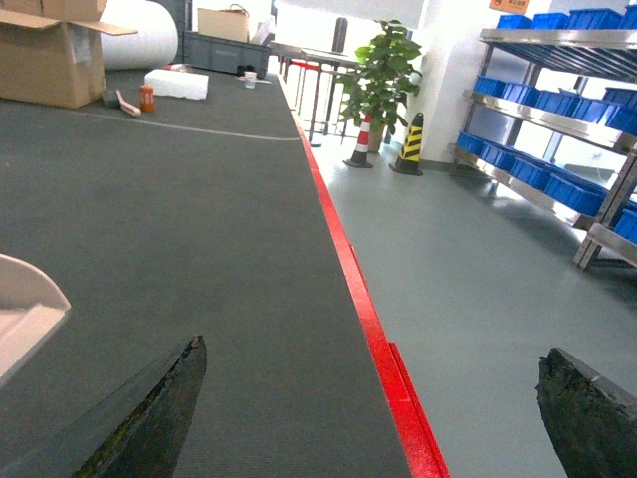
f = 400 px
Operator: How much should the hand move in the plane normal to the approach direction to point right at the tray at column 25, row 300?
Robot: Left 199 millimetres, down 82 millimetres.
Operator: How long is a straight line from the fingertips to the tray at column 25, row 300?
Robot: 246 millimetres.
